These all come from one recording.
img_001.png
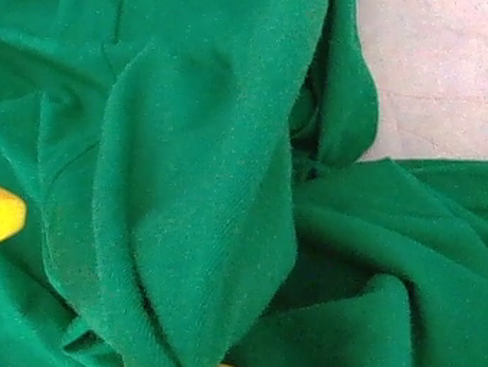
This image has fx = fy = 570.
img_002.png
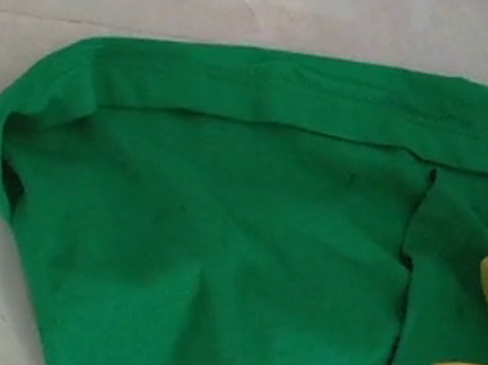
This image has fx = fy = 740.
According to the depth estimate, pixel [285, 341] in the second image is twenty-three centimetres from the camera.
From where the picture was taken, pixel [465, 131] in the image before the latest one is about twenty-seven centimetres away.
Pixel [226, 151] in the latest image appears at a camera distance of twenty-six centimetres.
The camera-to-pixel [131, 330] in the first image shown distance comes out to nine centimetres.
